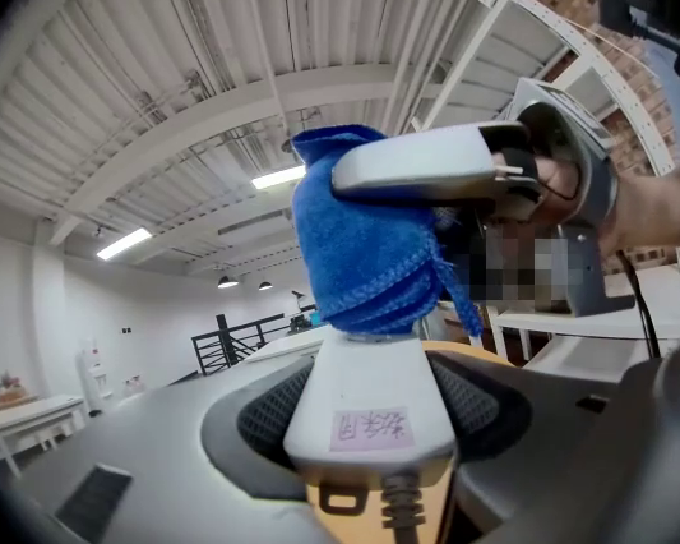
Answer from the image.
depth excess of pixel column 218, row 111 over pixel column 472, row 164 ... 117.1cm.
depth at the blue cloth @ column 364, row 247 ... 8.6cm.
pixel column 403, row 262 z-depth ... 8.1cm.
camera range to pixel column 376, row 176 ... 7.7cm.
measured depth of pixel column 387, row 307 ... 8.6cm.
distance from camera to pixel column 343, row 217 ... 9.0cm.
